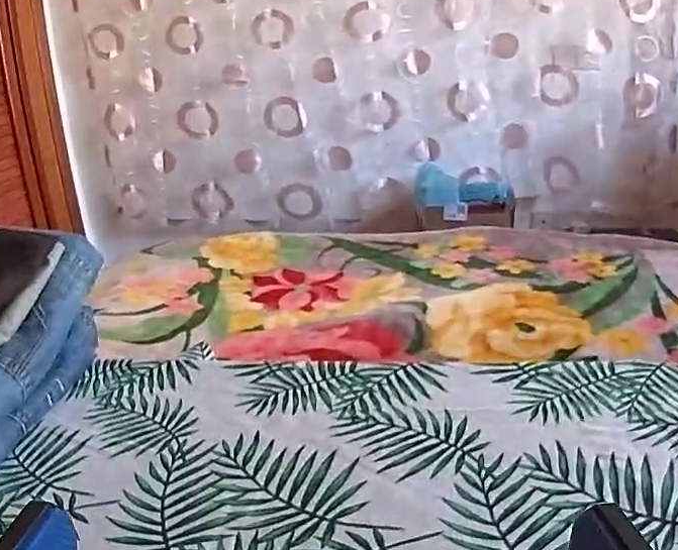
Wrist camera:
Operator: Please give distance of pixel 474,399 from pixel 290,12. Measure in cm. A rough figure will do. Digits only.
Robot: 183
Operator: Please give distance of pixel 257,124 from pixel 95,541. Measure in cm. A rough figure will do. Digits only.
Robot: 195
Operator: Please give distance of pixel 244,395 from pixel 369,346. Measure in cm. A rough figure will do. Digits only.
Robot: 55
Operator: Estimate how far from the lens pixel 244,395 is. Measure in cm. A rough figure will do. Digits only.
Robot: 62
